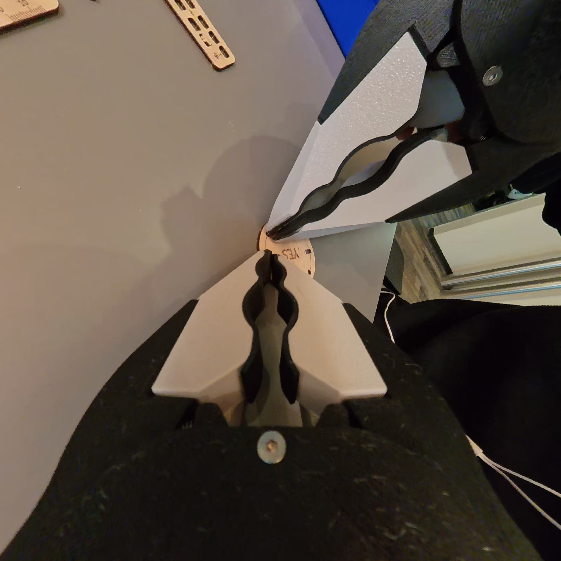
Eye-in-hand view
Q1. Can you tell if the point at 358,222 is more than 53 millimeters away from the camera? (Y/N)
A1. Y

Q2. Distance, the grey table @ 110,176 to the slotted strip @ 195,24 (millimeters)?
A2. 126 millimeters

Q3. Can you tell if the slotted strip @ 195,24 is closer to the camera than the grey table @ 110,176? (Y/N)
A3. N

Q4. Which is nearer to the camera, would you say: the point at 402,240 or the point at 77,133?
A4. the point at 77,133

